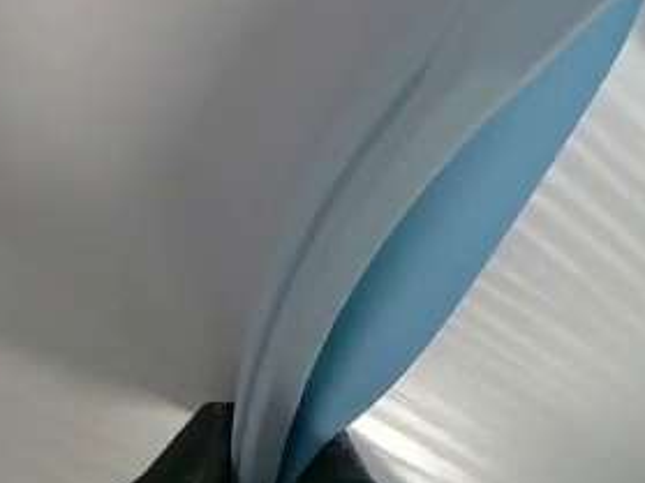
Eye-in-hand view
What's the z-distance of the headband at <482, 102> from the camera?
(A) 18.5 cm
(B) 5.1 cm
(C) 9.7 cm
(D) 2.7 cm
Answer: C
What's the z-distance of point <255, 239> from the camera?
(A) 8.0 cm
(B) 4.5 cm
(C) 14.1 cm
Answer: C
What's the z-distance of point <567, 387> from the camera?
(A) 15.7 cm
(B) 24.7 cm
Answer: A
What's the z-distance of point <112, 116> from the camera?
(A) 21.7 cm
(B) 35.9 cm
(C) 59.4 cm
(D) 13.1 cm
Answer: D
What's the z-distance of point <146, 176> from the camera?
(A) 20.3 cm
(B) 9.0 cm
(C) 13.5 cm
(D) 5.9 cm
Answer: C
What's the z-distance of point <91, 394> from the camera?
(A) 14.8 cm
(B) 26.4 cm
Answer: A
